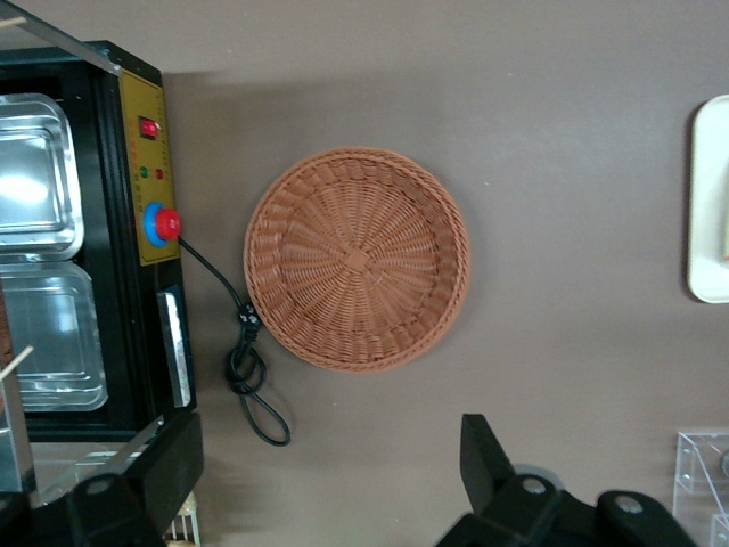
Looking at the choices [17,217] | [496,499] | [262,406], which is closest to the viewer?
[496,499]

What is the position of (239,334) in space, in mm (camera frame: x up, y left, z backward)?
(-81, 189, -654)

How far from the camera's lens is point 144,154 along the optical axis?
1.775 feet

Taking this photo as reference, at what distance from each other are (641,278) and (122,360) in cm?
68.1

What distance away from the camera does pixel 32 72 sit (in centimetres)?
47.9

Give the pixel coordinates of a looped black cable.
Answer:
(248, 365)

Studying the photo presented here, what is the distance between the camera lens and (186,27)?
59.0 cm

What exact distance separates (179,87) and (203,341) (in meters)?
0.36

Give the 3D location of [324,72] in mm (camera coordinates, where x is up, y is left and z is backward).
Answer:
(276, 58, -586)

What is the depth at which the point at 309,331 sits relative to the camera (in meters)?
0.61

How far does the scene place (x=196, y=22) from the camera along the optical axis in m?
0.59

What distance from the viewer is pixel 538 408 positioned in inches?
25.21

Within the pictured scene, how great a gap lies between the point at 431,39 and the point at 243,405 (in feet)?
1.90

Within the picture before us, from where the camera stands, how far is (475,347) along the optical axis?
632mm

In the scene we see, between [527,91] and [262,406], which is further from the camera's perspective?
[262,406]

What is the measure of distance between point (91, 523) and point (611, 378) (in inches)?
26.59

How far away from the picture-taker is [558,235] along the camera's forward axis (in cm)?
59.8

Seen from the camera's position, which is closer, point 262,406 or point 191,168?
point 191,168
